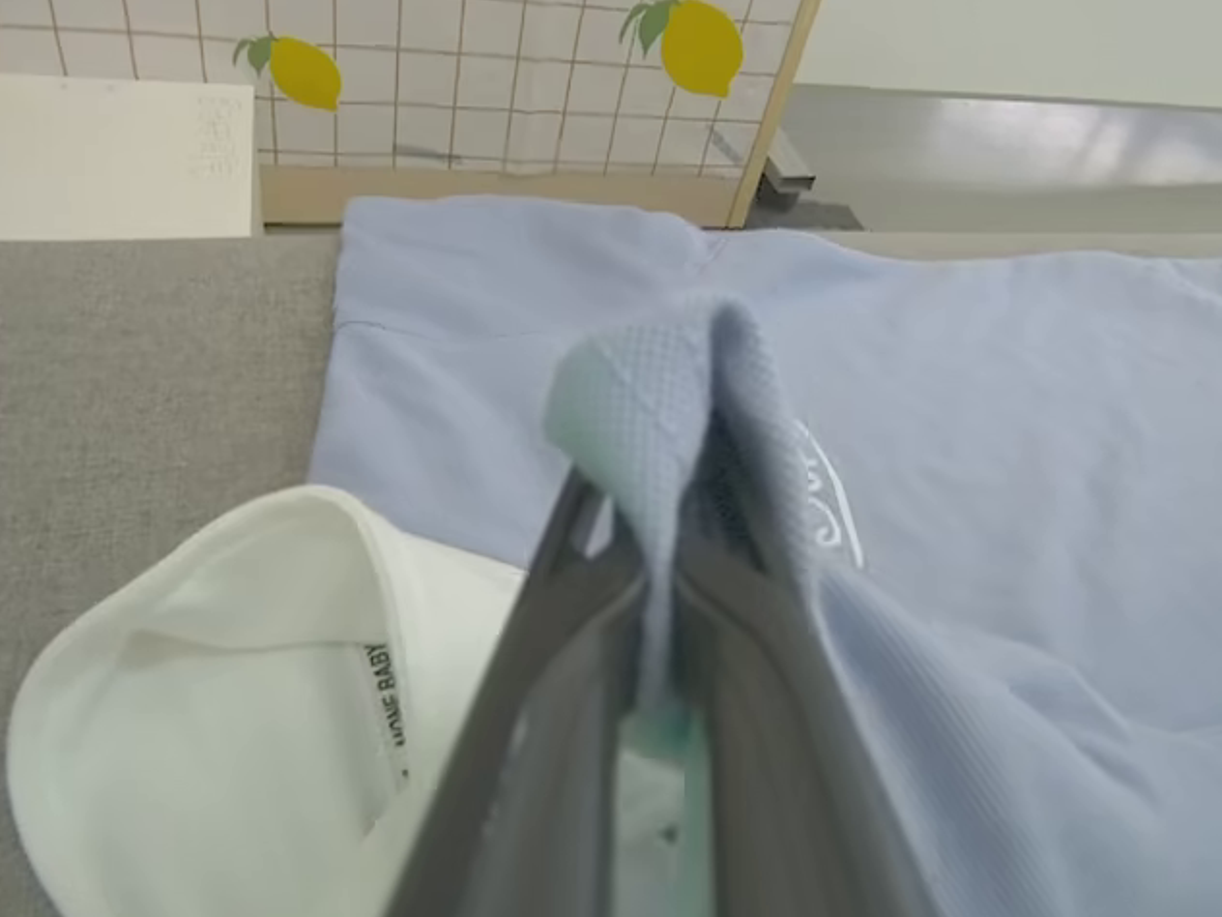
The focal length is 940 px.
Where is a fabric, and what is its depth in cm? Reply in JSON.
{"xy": [231, 709], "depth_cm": 17.8}
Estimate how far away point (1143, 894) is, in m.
0.19
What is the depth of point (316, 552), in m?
0.18
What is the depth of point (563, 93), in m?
0.82
